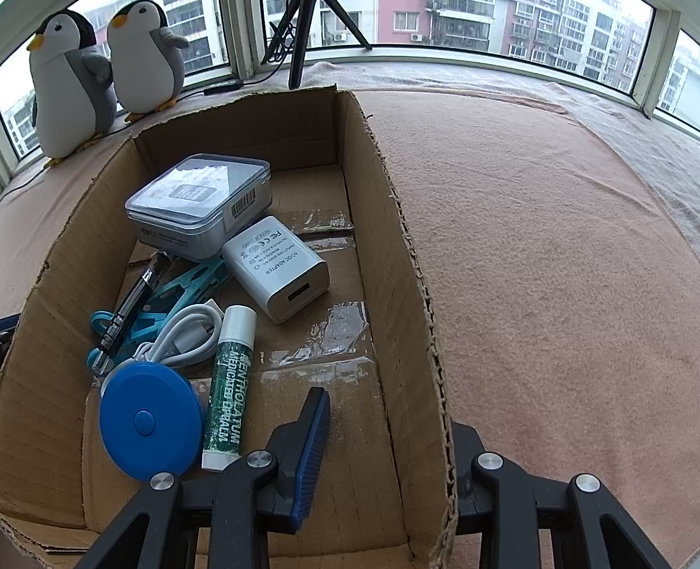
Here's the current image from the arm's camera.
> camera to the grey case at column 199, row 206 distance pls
approximately 152 mm
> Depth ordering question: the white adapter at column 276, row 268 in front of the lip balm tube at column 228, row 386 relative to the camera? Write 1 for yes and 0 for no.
0
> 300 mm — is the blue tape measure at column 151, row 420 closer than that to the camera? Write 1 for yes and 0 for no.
1
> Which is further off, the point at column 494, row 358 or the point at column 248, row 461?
the point at column 494, row 358
